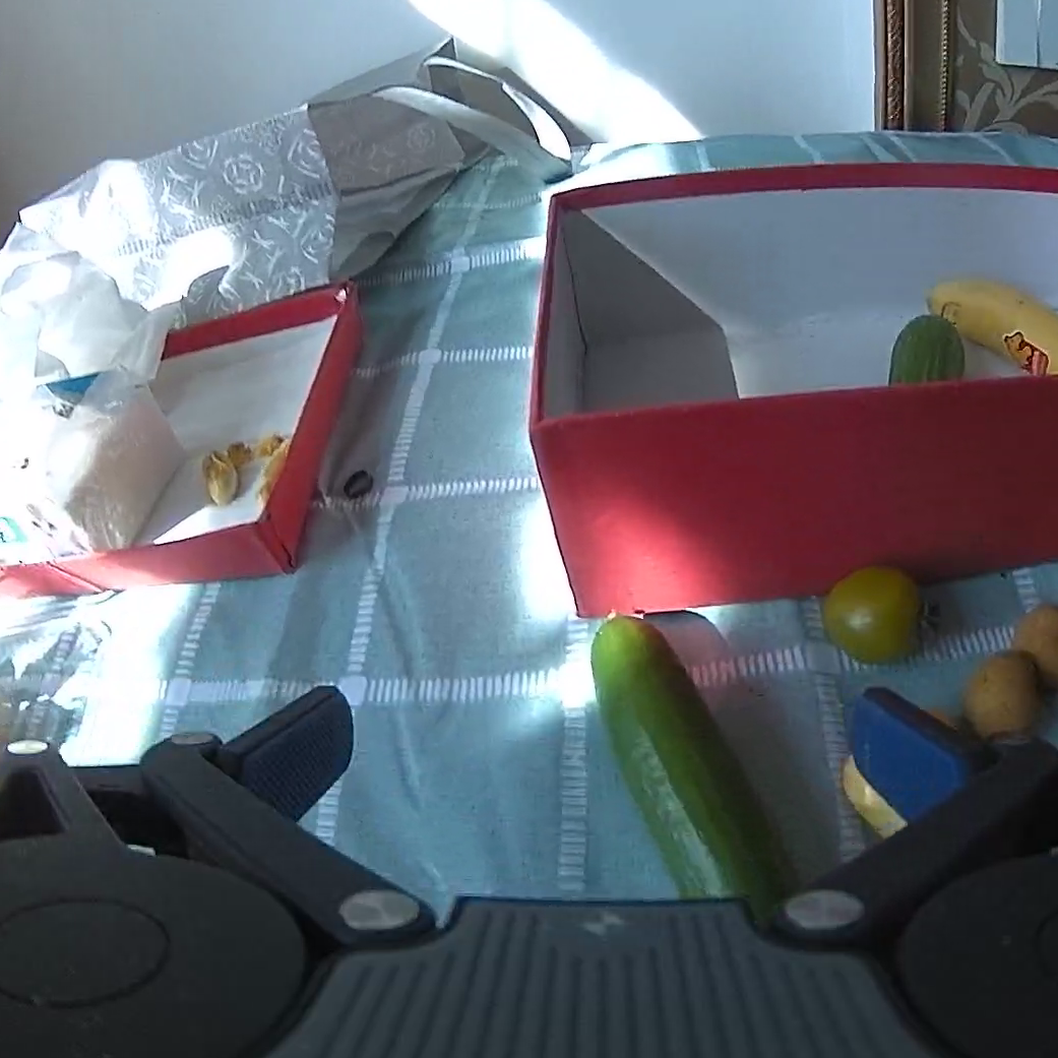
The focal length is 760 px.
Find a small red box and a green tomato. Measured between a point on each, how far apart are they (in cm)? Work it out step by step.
Small red box: pixel (242, 464), depth ≈ 37.4 cm
Green tomato: pixel (877, 614), depth ≈ 24.1 cm
Offset across the image ≈ 29.1 cm
Depth offset = 37.4 - 24.1 = 13.3 cm
Straight-line distance = sqrt(offset across the image^2 + depth offset^2) = sqrt(29.1^2 + 13.3^2) = 32.0 cm
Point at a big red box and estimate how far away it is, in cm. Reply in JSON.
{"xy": [913, 495], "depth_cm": 23.7}
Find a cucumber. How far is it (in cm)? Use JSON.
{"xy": [928, 350], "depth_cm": 31.2}
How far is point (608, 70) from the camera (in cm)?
70.0
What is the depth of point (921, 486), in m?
0.234
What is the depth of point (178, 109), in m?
0.690
